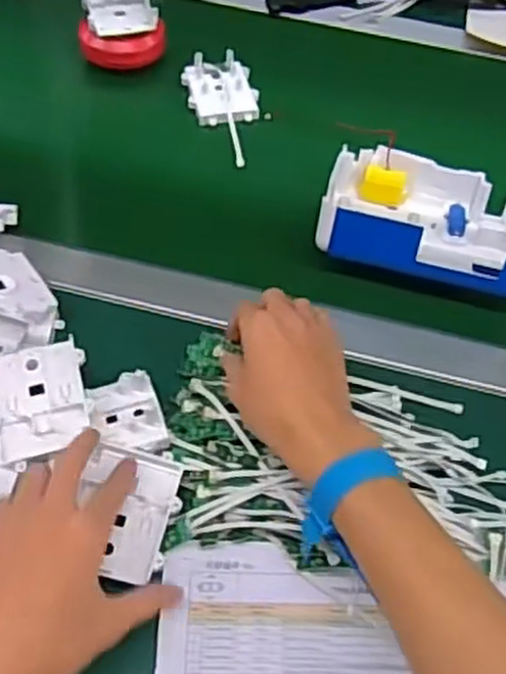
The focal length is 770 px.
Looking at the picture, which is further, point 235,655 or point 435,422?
point 435,422

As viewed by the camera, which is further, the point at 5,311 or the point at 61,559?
the point at 5,311

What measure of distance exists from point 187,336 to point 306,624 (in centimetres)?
22.3

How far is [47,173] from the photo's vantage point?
3.752 feet

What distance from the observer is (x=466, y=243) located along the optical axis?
650 mm

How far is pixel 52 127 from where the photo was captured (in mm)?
1091

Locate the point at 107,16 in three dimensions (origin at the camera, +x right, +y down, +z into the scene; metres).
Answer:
(-0.143, -0.316, 0.750)

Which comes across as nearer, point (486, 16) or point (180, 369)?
point (180, 369)

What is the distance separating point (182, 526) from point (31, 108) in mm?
768

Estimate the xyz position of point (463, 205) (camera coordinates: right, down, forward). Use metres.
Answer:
(0.189, -0.118, 0.684)

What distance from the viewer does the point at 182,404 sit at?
0.556 m

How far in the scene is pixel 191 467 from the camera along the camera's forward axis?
520mm

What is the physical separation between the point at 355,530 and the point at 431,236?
0.311 m

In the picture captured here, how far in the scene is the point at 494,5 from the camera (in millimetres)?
880

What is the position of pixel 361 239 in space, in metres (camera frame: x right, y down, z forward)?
(0.085, -0.077, 0.603)

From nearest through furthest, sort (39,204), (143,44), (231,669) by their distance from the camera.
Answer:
(231,669), (143,44), (39,204)

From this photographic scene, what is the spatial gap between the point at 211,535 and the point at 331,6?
0.617m

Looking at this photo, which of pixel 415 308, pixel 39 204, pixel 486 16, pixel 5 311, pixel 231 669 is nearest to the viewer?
pixel 231 669

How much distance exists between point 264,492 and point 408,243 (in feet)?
0.744

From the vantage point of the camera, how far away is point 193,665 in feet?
1.518

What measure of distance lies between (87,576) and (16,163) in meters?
0.846

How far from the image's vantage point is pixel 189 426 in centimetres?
53.7

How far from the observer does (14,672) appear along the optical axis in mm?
382
